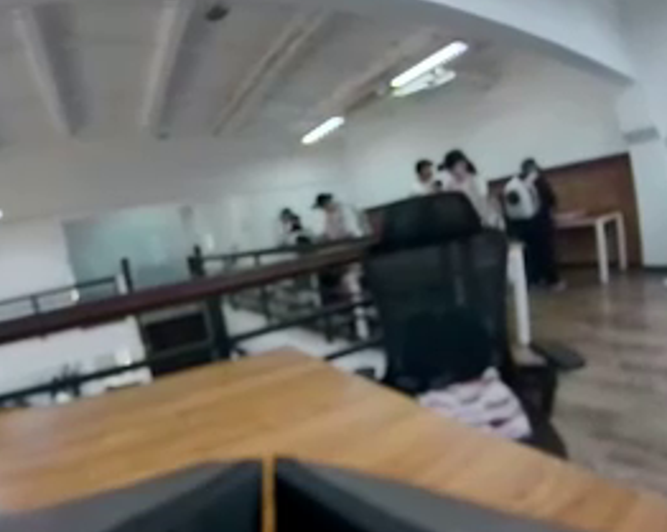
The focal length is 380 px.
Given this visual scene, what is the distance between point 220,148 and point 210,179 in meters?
0.521

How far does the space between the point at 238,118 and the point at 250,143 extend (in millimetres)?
571

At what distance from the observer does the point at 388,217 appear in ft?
4.472

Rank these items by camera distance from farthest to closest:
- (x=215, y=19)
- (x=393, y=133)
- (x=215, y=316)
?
(x=393, y=133)
(x=215, y=19)
(x=215, y=316)

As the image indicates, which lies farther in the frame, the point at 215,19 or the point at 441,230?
the point at 215,19

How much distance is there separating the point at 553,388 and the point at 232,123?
19.590 ft

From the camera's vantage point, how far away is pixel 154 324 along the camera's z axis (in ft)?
16.442

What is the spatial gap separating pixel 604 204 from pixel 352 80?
385.3 centimetres

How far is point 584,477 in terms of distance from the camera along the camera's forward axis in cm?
38.9

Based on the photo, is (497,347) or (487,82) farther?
(487,82)

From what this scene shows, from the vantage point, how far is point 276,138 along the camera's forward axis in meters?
5.880

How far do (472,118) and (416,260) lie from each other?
4972 millimetres

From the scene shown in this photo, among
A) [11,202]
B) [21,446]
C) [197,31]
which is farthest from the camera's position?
[11,202]

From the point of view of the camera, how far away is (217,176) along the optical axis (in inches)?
223.89

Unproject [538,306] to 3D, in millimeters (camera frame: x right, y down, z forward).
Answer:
(2102, 403, 3785)

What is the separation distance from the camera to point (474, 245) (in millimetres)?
1295

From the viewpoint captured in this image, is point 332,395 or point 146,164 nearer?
point 332,395

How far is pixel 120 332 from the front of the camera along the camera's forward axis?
4.738 meters

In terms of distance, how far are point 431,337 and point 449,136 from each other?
5202 millimetres

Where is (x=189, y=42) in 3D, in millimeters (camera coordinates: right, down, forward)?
(-1606, -2660, 3920)

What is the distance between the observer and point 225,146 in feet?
18.771

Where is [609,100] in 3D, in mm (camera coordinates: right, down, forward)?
(3334, -1939, 4005)

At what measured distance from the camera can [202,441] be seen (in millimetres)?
596
